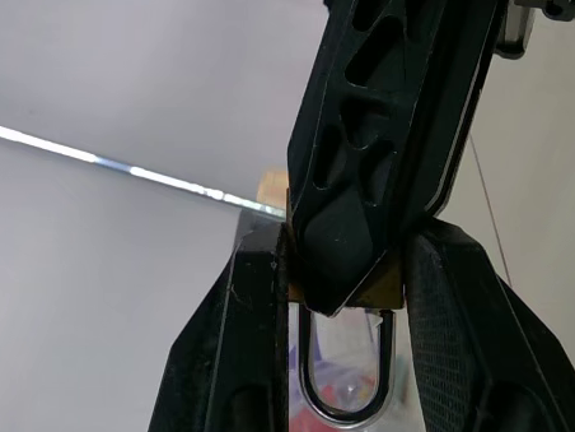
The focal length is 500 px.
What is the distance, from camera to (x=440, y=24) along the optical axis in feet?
0.284

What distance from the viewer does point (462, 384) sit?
0.210 ft

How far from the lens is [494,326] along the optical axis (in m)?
0.064

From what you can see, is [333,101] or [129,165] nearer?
[333,101]

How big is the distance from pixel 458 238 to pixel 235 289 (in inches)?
1.37

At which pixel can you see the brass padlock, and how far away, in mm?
[386,286], 90 mm

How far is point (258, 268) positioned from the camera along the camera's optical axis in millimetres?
74

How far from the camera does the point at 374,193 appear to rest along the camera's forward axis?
0.087 metres

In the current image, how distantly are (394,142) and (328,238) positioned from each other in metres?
0.021

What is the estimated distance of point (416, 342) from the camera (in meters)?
0.084

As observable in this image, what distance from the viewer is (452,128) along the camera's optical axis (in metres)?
0.086

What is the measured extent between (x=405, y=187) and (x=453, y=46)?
0.028m

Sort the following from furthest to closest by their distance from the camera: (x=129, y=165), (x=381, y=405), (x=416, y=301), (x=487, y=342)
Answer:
1. (x=129, y=165)
2. (x=381, y=405)
3. (x=416, y=301)
4. (x=487, y=342)

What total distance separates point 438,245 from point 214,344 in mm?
35

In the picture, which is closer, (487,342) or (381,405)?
(487,342)

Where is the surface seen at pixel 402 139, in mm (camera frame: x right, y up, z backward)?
(19, 13, -83)

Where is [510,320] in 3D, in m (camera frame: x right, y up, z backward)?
(0.029, -0.014, -0.065)

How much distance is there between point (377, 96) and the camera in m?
0.085
